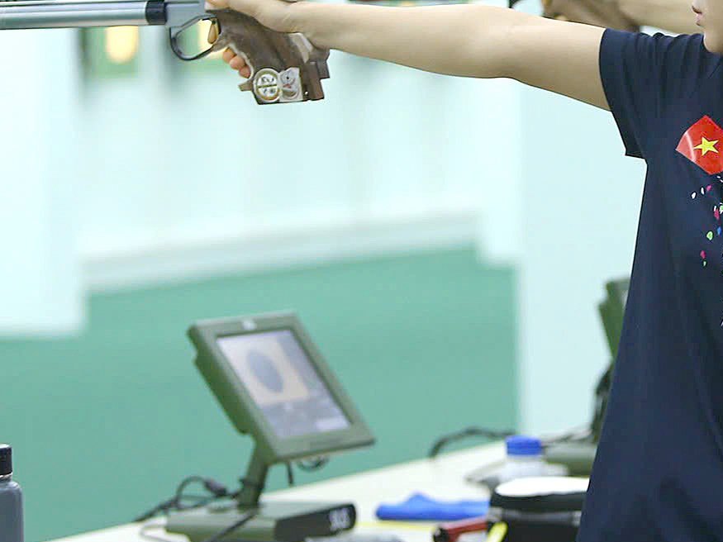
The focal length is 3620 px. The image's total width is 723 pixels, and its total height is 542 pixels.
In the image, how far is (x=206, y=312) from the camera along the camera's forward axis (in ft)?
65.1

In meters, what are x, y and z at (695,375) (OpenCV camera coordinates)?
(0.31, 0.10, 3.37)

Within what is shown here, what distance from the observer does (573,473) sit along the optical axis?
19.8 feet

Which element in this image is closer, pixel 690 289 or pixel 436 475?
pixel 690 289

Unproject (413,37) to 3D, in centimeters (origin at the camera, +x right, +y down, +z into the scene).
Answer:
(6, -26, 398)

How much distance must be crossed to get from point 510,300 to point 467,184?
268 inches

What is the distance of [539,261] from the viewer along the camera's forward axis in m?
10.6

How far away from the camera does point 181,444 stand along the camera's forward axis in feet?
44.0

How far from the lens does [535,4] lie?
9.83 meters

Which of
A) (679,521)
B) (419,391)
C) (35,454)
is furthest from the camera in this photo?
(419,391)

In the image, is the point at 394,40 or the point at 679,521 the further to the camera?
the point at 394,40

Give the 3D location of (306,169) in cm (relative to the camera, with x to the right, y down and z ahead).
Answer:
(-38, -71, 2532)

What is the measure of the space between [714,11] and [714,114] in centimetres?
10

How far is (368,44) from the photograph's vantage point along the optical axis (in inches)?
161

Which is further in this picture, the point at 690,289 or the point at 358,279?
the point at 358,279

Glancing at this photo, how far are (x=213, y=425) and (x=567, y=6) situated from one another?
9055 mm

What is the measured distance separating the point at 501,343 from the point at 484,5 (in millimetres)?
14203

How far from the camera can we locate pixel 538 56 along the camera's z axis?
3.73 metres

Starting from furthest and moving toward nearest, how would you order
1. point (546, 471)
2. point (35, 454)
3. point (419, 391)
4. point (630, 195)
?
point (419, 391) → point (35, 454) → point (630, 195) → point (546, 471)

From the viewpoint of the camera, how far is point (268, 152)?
2475 centimetres

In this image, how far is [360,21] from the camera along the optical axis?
4.12 meters

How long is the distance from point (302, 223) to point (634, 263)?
2180 centimetres

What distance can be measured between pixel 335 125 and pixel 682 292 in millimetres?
22235
